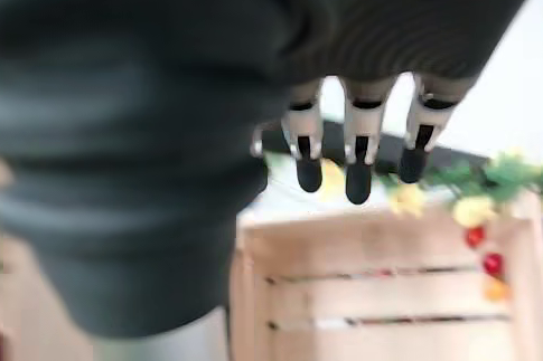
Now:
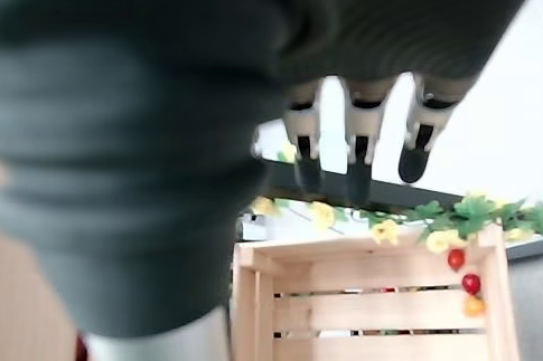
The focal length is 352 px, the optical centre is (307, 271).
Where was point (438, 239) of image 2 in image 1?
[470, 209]
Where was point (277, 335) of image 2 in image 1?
[272, 327]
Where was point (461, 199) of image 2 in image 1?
[489, 161]
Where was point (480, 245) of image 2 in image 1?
[513, 217]
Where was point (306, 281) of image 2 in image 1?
[302, 263]
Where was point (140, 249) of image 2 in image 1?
on the gripper
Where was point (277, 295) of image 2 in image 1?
[270, 281]
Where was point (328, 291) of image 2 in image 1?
[327, 275]
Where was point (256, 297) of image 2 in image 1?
[247, 284]
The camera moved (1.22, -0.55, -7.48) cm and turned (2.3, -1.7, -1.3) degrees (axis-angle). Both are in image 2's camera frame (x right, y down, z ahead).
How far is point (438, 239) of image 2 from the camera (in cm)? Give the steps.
Match in image 1: (470, 209)
Lens distortion: small
With the camera's turn undone = (470, 209) rotated by (-2.3, 1.7, 1.3) degrees = (483, 227)
Shift in x = 483 − 438 = 45 px
Pixels from centre = 483 − 307 = 176 px
Depth = (focal length × move right − pixels from centre × move ahead) / shift = (352 × 1.22 − 176 × (-7.48)) / 45 = (429.44 − (-1316.48)) / 45 = 1745.92 / 45 = 38.8 cm
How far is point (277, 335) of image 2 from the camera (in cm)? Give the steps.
Match in image 1: (272, 327)
Lens distortion: small
With the camera's turn undone = (272, 327) rotated by (-2.3, 1.7, 1.3) degrees = (281, 341)
Shift in y = 341 − 335 = 6 px, too small to triangulate
Depth ≈ 60.5 cm
